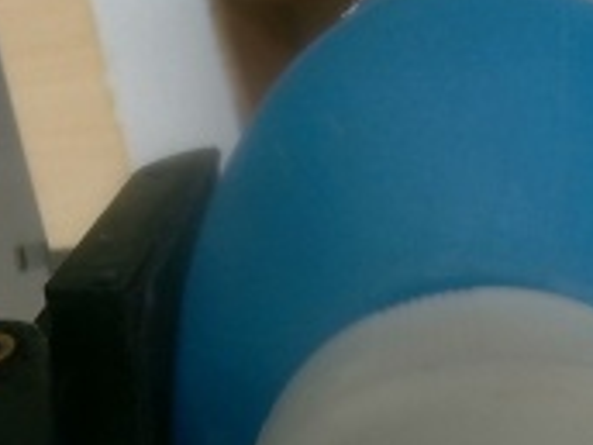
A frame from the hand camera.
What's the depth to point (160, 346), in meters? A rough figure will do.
0.08 meters

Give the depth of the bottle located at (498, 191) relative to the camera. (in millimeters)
68 millimeters

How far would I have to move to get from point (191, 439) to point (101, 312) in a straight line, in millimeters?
17 millimeters

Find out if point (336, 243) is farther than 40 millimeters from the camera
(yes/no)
Yes

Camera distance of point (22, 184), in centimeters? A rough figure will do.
136 centimeters

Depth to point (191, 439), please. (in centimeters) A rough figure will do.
8 centimeters

